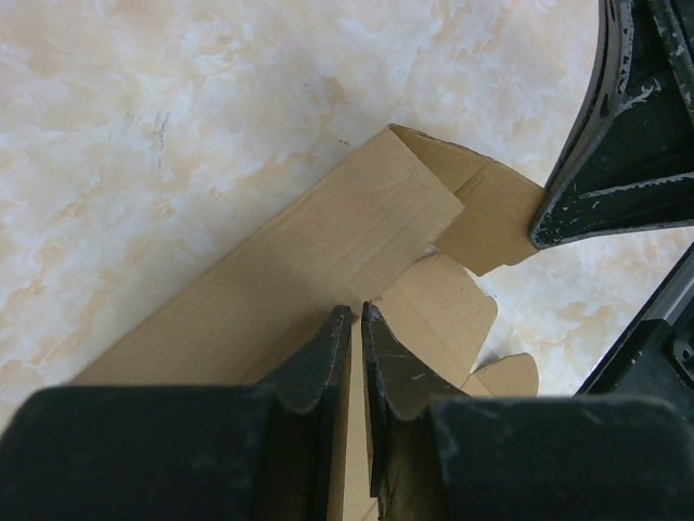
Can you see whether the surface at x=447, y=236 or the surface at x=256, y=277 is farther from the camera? the surface at x=447, y=236
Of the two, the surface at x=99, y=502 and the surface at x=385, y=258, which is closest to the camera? the surface at x=99, y=502
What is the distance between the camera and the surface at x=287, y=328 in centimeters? 14.9 cm
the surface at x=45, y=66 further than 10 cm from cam yes
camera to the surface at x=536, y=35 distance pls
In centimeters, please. 34.7 cm
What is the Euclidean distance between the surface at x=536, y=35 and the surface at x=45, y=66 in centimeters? 35.2 cm
